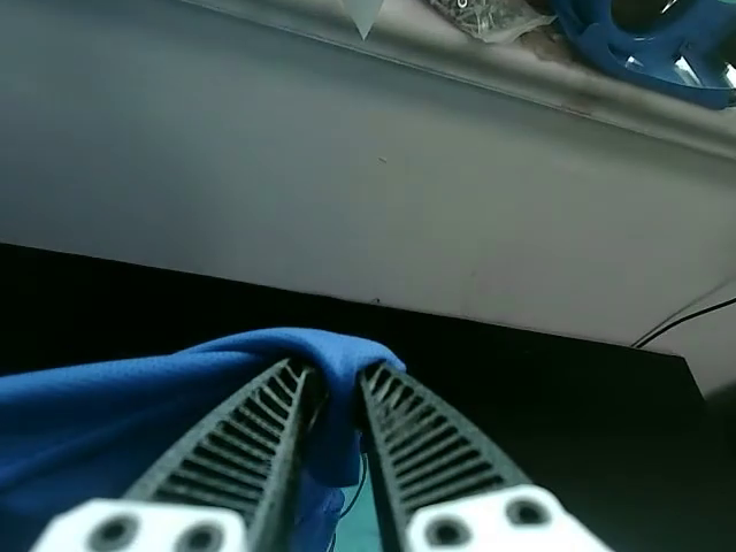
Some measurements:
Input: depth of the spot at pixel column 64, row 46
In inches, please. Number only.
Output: 12.0
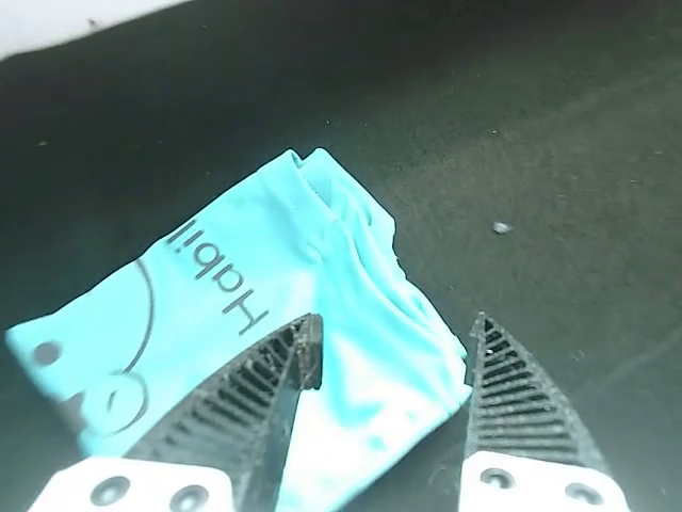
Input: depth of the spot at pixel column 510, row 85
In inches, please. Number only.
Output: 11.6
